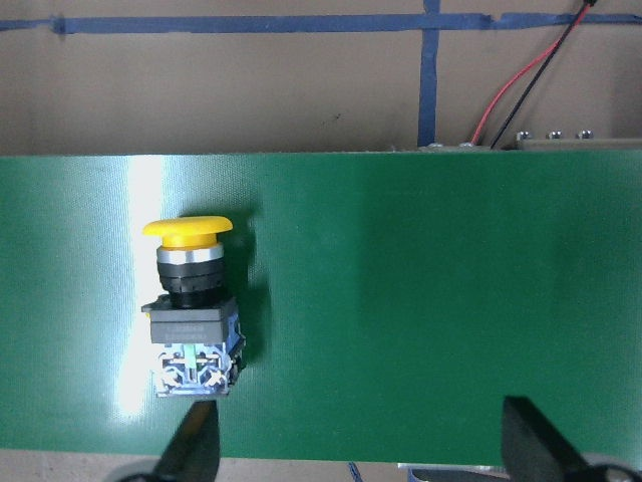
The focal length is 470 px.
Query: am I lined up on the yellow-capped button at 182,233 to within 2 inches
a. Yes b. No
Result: b
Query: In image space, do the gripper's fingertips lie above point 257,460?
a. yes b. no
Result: a
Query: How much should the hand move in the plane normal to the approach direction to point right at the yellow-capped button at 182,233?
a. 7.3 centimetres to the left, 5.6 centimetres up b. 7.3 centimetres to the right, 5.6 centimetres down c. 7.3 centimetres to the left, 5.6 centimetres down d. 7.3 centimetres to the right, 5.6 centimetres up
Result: a
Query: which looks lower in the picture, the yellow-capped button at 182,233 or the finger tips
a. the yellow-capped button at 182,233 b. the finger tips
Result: b
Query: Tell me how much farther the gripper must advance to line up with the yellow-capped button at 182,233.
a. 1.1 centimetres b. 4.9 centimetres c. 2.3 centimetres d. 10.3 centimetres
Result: b
